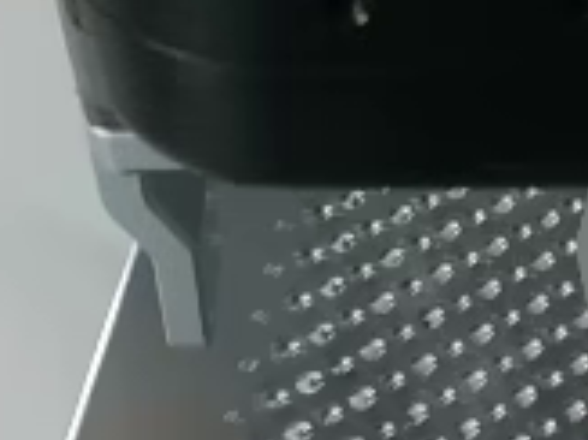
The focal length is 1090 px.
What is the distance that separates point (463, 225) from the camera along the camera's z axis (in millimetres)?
438

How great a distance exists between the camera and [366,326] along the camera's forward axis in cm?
40.7

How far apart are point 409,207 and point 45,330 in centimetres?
15.0

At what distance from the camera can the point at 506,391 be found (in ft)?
1.334

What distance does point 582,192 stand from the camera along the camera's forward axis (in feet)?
1.503

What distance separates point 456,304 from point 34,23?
0.201 m

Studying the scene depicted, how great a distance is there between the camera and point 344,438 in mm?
384

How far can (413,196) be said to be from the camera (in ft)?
1.445

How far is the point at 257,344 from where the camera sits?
1.294ft

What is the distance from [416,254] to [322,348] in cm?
5.7

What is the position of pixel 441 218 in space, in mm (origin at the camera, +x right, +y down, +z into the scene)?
(59, -1, 438)

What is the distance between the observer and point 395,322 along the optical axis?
41.0cm

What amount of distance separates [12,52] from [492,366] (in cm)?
22.2

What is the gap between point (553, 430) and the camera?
15.97 inches

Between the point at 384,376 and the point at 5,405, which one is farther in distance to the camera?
the point at 384,376

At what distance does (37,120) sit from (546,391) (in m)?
0.219

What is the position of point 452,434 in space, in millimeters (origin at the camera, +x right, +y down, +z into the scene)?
(58, 78, 394)

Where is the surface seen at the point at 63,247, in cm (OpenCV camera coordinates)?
(-8.4, 1.0, 40.0)

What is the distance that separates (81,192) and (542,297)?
18.3 cm
